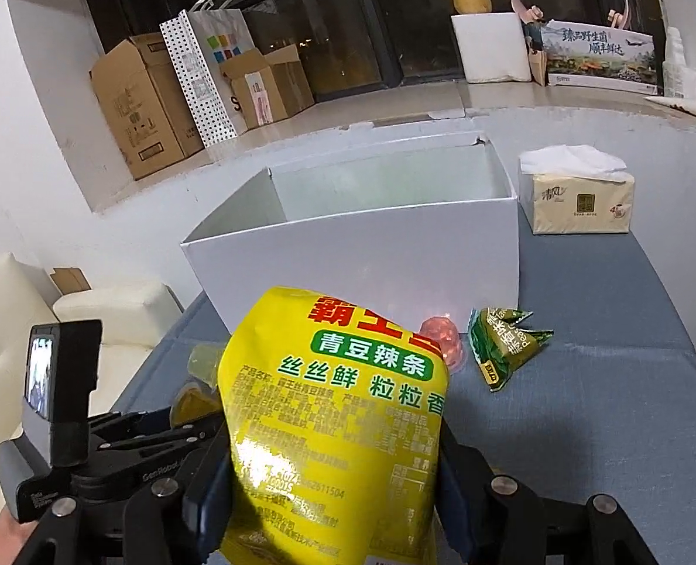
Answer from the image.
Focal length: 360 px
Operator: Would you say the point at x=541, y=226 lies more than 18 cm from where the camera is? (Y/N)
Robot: Y
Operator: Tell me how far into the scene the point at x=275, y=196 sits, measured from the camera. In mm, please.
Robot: 480 mm
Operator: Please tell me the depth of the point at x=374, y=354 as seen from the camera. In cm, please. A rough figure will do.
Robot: 10 cm
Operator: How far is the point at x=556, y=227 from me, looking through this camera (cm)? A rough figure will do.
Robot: 37 cm
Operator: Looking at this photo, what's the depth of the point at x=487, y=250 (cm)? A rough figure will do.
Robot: 24 cm
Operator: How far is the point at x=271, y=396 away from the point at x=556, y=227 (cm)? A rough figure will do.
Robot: 40 cm
